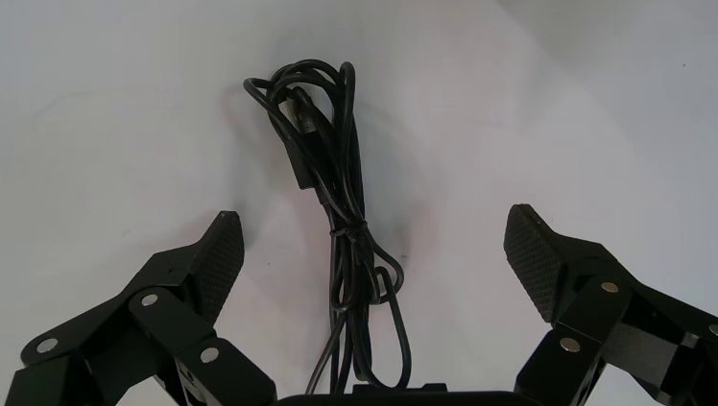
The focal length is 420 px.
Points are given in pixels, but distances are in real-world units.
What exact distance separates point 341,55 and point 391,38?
0.078 ft

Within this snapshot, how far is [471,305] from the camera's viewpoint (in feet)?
0.67

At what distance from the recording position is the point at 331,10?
16.3cm

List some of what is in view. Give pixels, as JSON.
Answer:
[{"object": "mouse cord", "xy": [345, 203]}]

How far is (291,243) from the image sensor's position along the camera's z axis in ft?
0.55

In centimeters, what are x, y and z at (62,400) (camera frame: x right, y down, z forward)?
(-5.2, 3.5, 7.1)

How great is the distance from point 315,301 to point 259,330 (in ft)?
0.08

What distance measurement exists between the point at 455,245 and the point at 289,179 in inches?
3.35

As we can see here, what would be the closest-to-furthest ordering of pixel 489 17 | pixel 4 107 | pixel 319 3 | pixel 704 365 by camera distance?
pixel 704 365, pixel 4 107, pixel 319 3, pixel 489 17

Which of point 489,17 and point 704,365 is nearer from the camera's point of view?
point 704,365

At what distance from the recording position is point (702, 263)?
268mm

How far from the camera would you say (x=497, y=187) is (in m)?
0.20

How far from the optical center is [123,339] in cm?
9.3

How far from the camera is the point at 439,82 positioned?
0.607ft

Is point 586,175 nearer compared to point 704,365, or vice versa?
point 704,365

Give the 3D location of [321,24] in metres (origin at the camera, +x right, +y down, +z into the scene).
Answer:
(-0.015, -0.070, 0.162)

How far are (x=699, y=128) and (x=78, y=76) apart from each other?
319 mm

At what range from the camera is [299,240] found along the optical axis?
0.17 metres
